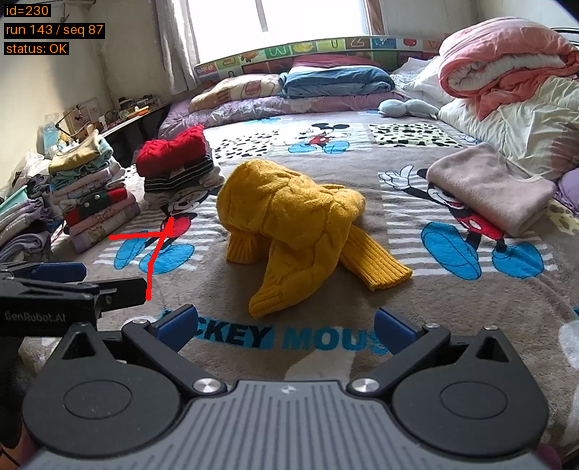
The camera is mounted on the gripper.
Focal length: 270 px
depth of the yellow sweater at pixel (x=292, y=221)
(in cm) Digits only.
29.5
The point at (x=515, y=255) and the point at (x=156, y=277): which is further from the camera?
point at (x=156, y=277)
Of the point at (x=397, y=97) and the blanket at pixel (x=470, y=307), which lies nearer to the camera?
blanket at pixel (x=470, y=307)
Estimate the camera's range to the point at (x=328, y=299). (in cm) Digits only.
32.7
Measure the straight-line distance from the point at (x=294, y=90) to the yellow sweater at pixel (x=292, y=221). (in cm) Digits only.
118.0
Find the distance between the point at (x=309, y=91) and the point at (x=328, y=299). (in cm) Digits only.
120.2
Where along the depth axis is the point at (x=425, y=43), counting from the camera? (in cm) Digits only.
119.3
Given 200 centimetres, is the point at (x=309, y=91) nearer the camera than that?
Yes.
